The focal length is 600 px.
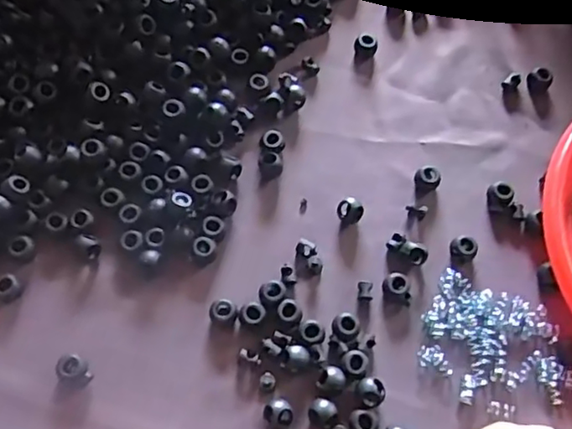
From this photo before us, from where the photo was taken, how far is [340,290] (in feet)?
1.130

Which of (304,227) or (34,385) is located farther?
(304,227)

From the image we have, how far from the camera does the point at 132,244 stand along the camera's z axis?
1.106ft

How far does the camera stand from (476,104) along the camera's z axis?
39.4 centimetres

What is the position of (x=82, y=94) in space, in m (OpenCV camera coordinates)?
(-0.121, -0.072, 0.355)

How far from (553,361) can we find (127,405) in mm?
234

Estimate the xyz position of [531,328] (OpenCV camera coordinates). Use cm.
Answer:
(13.9, 6.4, 33.8)

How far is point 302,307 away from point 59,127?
0.181m

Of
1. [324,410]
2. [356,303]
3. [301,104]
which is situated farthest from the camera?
[301,104]

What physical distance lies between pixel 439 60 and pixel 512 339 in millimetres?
188

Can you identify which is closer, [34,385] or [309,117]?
[34,385]

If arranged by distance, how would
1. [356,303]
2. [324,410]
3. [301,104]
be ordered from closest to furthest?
[324,410]
[356,303]
[301,104]

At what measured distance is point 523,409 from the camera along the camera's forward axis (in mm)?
327

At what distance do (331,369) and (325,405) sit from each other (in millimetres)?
18

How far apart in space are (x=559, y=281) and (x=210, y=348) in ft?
0.647

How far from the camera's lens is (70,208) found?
34.3cm

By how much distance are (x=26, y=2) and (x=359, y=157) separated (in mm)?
223

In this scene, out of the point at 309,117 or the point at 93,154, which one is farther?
the point at 309,117

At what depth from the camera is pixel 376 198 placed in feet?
1.200

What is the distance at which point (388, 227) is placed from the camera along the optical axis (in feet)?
1.177

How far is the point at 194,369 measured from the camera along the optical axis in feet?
1.061

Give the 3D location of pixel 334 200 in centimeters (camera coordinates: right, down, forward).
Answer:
(2.9, -0.8, 36.4)

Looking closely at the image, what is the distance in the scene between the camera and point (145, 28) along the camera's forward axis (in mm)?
364
